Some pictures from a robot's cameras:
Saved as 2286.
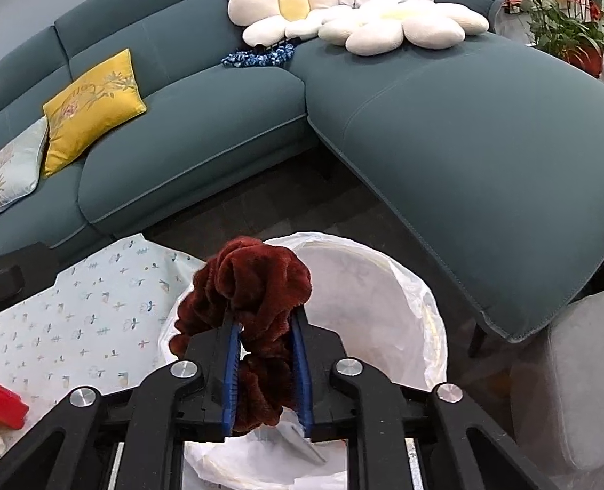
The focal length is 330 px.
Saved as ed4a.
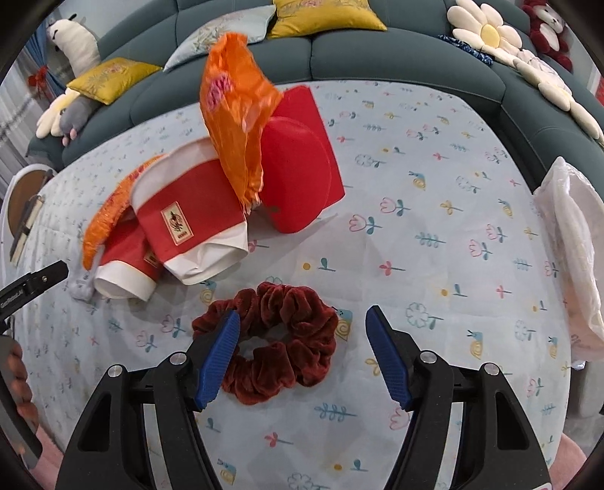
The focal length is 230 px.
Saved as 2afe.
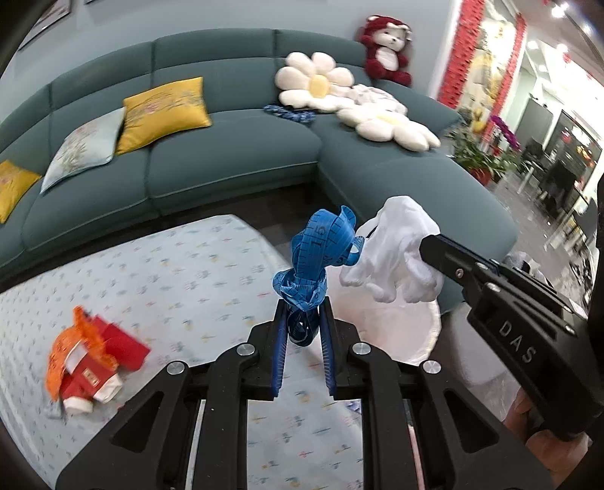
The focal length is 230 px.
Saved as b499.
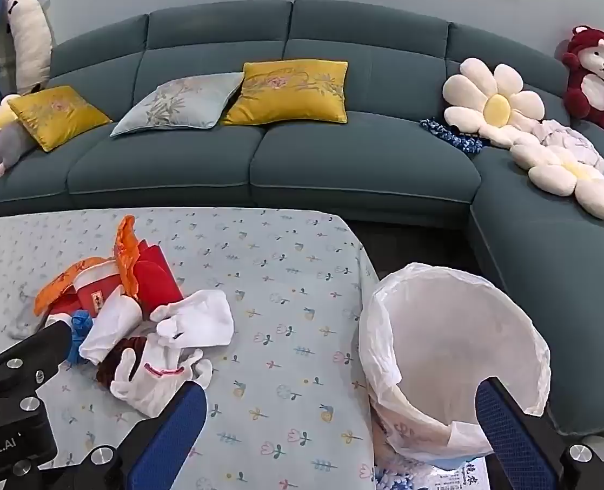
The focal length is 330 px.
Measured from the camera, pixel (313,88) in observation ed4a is 27.2 centimetres away.
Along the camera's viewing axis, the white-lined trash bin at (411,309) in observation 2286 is 27.5 centimetres out.
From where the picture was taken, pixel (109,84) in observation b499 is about 134.6 centimetres away.
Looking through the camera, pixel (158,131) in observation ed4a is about 29.0 centimetres away.
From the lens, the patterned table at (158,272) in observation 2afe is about 36.1 centimetres away.
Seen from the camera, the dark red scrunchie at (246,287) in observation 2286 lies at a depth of 10.2 centimetres.
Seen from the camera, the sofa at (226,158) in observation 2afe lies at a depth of 75.7 centimetres.
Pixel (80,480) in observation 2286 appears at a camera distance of 4.2 centimetres.
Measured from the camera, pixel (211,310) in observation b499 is 39.1 centimetres away.
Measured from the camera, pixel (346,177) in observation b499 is 94.8 centimetres away.
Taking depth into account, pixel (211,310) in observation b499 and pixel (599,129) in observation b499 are 188.3 centimetres apart.
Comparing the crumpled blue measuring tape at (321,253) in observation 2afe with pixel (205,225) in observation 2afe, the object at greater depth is pixel (205,225) in observation 2afe.
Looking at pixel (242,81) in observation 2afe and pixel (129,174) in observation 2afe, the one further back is pixel (242,81) in observation 2afe.
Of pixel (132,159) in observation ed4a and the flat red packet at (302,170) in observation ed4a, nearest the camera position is the flat red packet at (302,170) in observation ed4a.
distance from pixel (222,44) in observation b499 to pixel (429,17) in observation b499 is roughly 95.2 centimetres
